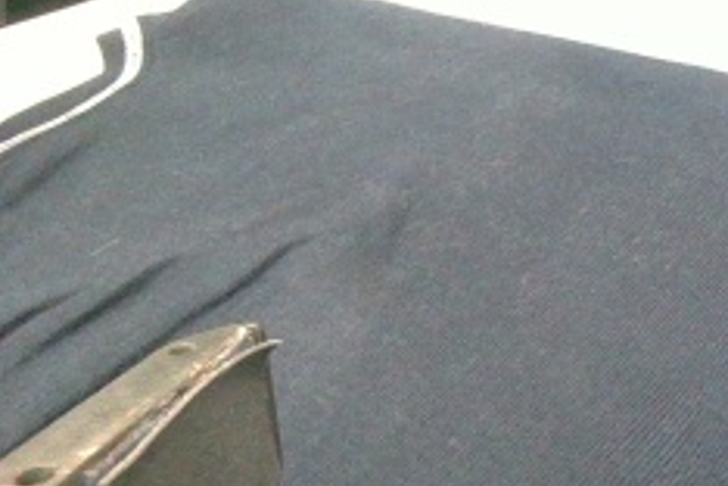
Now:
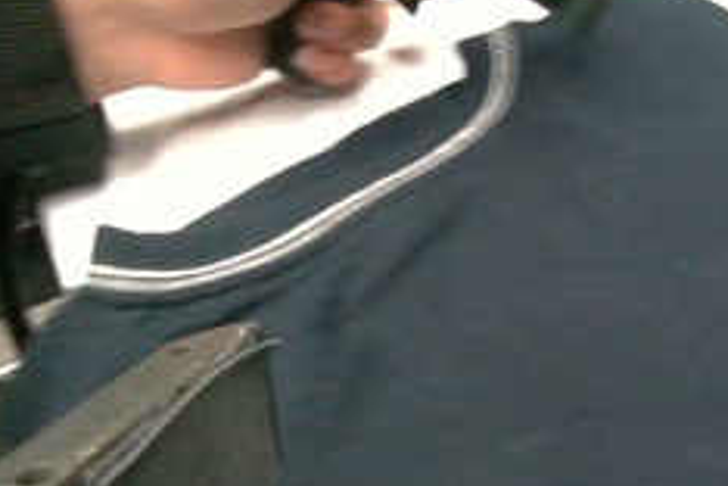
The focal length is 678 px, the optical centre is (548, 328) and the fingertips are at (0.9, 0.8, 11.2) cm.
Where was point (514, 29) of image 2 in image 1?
[139, 22]
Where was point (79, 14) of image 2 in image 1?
out of view
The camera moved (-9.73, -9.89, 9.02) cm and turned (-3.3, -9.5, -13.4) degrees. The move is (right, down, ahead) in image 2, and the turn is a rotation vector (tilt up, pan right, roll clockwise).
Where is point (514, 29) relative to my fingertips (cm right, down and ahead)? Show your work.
In image 1: (139, 22)
Lens distortion: small
Without the rotation = (139, 22) rotated by (3.3, 9.5, 13.4) degrees = (349, -73)
Parallax in x = 349 - 514 = -165 px
Pixels from centre = 349 - 548 = -199 px
Depth = (focal length * move right - pixels from centre * move ahead) / parallax = (678 * (-9.73) - (-199) * 9.02) / (-165) = (-6596.94 - (-1794.98)) / (-165) = -4801.96 / (-165) = 29.1 cm
Right of the camera = (x - centre x) * depth / focal length = (514 - 548) * 29.1 / 678 = -1.5 cm
Down from the camera = (y - centre y) * depth / focal length = (29 - 328) * 29.1 / 678 = -12.8 cm
From the fingertips = (right, down, depth) - fingertips = (-1.5, -12.8, 29.1) - (0.9, 0.8, 11.2) = (-2.4, -13.6, 17.9) cm
Would closing now pinch that exact spot? no
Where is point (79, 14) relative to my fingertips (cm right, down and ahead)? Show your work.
In image 1: out of view, so can't triangulate
Estimated depth ~ 21.9 cm
Right of the camera ~ -15.3 cm
Down from the camera ~ -10.3 cm
From the fingertips = (right, down, depth) - fingertips = (-15.3, -10.3, 21.9) - (0.9, 0.8, 11.2) = (-16.2, -11.1, 10.7) cm
Would closing now pinch that exact spot? no
